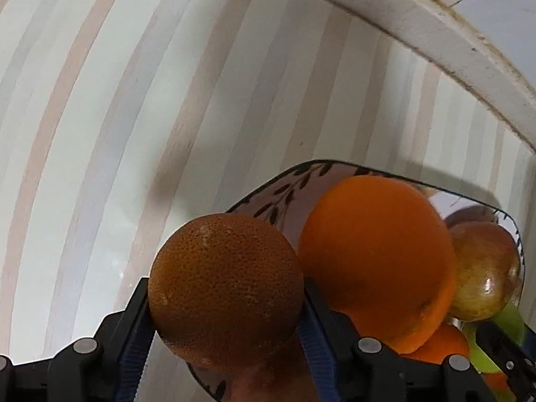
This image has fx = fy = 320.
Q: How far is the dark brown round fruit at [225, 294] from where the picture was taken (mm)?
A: 86 millimetres.
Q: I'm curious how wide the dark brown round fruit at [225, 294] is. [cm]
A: 4.8 centimetres.
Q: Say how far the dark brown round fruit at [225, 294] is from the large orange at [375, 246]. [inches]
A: 2.5 inches.
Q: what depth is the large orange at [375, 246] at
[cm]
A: 11.2 centimetres.
